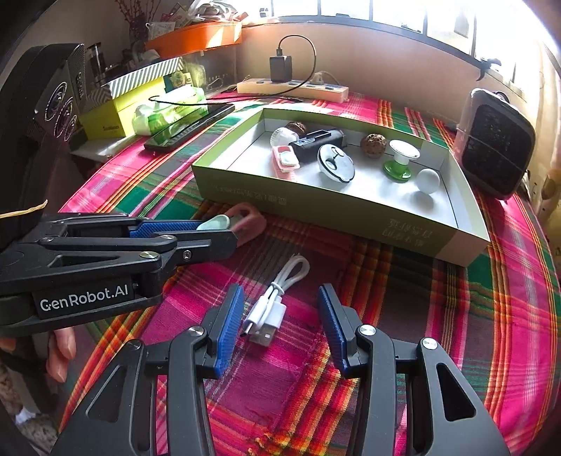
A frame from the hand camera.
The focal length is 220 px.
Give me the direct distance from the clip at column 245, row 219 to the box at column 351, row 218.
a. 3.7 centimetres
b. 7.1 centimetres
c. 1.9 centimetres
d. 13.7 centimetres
b
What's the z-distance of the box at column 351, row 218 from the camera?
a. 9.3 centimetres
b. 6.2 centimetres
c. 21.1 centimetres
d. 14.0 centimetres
d
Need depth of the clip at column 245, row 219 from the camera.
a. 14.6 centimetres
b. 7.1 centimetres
a
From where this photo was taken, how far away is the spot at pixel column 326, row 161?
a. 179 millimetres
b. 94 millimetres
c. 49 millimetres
a
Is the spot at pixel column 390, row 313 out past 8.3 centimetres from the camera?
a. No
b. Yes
b
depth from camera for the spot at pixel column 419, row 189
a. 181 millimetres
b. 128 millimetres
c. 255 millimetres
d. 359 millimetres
a
